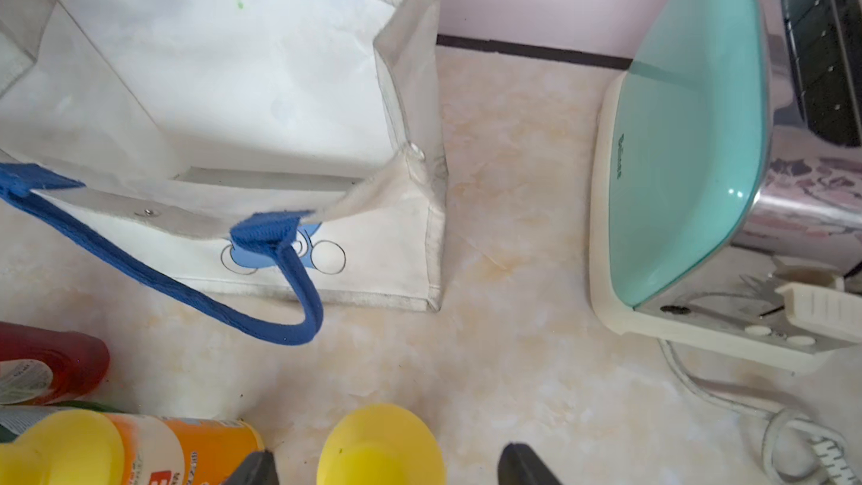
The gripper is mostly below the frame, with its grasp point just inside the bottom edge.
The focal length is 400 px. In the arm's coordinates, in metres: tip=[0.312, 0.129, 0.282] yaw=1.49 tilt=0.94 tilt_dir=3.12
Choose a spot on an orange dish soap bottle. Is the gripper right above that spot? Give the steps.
Orange dish soap bottle: pixel (96, 472)
Spot straight below the gripper: (418, 465)
Gap right in the picture: about -0.136 m
Gap up in the picture: about -0.002 m
Picture right, in the arm's axes = (cos(yaw), sin(yaw)) = (cos(1.49), sin(1.49)) = (0.081, 0.997)
Picture up, in the arm's axes = (-sin(yaw), cos(yaw)) = (-0.997, 0.081)
Move = gap right * picture right + gap up * picture up = -0.136 * (0.081, 0.997) + (-0.002) * (-0.997, 0.081) = (-0.009, -0.136) m
Goal = tip + move = (0.312, 0.129) + (-0.009, -0.136) = (0.303, -0.007) m
Distance to move = sqrt((-0.009)^2 + (-0.136)^2) = 0.136 m
Lined up (within 0.02 m)? 0.136 >= 0.02, so no
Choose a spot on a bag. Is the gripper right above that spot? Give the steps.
Bag: pixel (191, 96)
Spot straight below the gripper: (418, 465)
Gap right in the picture: about -0.212 m
Gap up in the picture: about 0.300 m
Picture right, in the arm's axes = (cos(yaw), sin(yaw)) = (cos(1.49), sin(1.49)) = (0.081, 0.997)
Picture up, in the arm's axes = (-sin(yaw), cos(yaw)) = (-0.997, 0.081)
Move = gap right * picture right + gap up * picture up = -0.212 * (0.081, 0.997) + 0.300 * (-0.997, 0.081) = (-0.316, -0.187) m
Goal = tip + move = (0.312, 0.129) + (-0.316, -0.187) = (-0.004, -0.058) m
Distance to move = sqrt((-0.316)^2 + (-0.187)^2) = 0.367 m
Lined up (within 0.02 m)? 0.367 >= 0.02, so no
